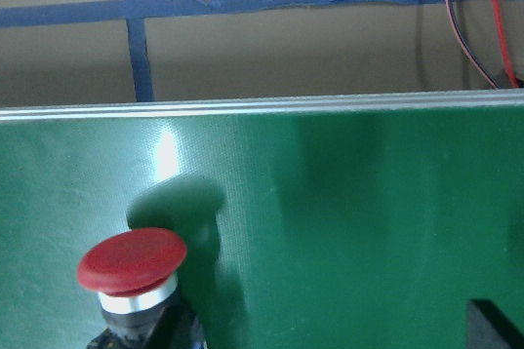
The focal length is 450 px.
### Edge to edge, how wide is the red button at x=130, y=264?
1.0 in

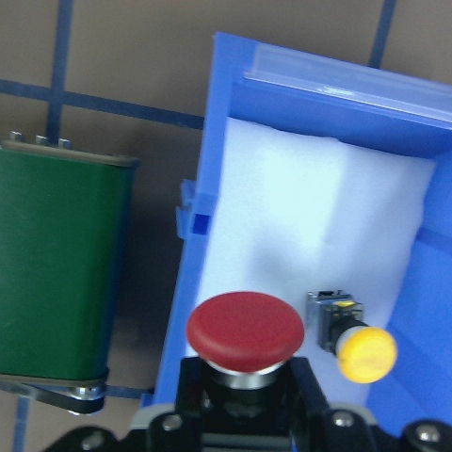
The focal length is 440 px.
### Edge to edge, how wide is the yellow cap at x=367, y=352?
1.4 in

